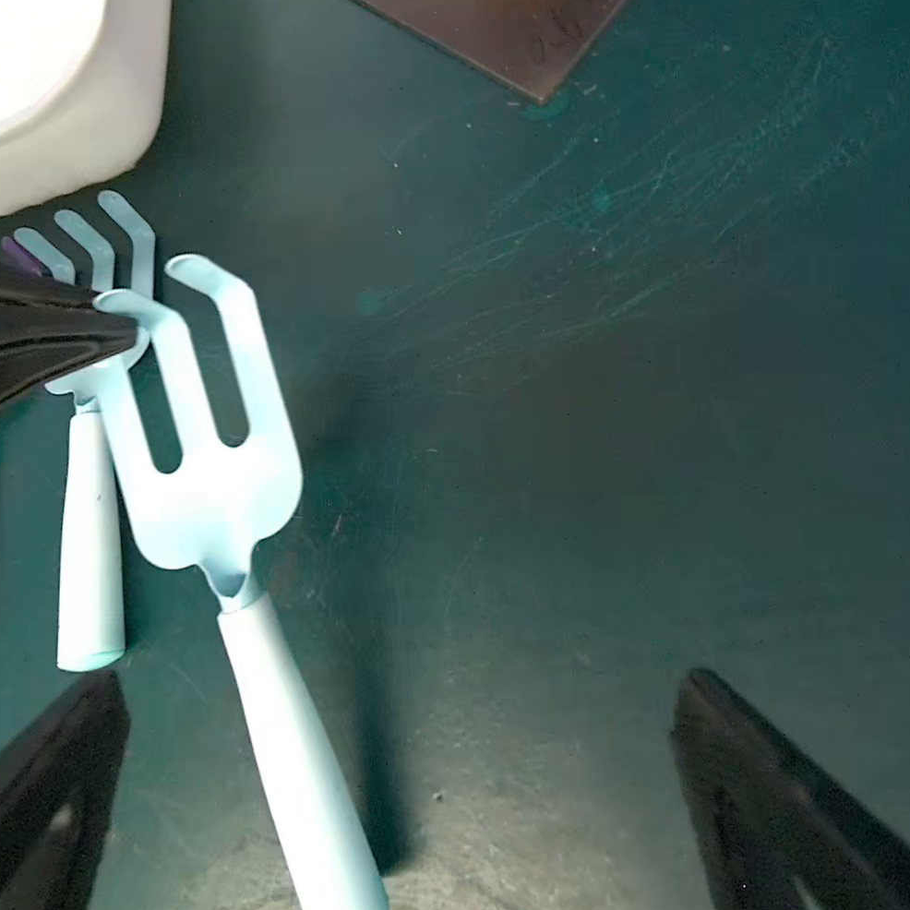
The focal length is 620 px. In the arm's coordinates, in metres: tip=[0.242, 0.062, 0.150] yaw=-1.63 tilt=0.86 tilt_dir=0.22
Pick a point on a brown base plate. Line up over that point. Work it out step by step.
Brown base plate: at (517, 20)
Going straight down, the gripper lands at: (508, 666)
Gap right in the image ≈ 0.023 m
Gap up in the image ≈ 0.273 m
Image right, in the arm's axes = (cos(yaw), sin(yaw)) = (cos(-1.63), sin(-1.63)) = (-0.059, -0.998)
Image up, in the arm's axes = (-sin(yaw), cos(yaw)) = (0.998, -0.059)
Move = gap right · image right + gap up · image up = 0.023 · (-0.059, -0.998) + 0.273 · (0.998, -0.059) = (0.271, -0.039) m
New position = tip + move = (0.242, 0.062) + (0.271, -0.039) = (0.513, 0.023) m
Distance to move = √(0.271² + (-0.039)²) = 0.274 m
Lined up to begin with (within 0.02 m)? 0.274 ≥ 0.02, so no
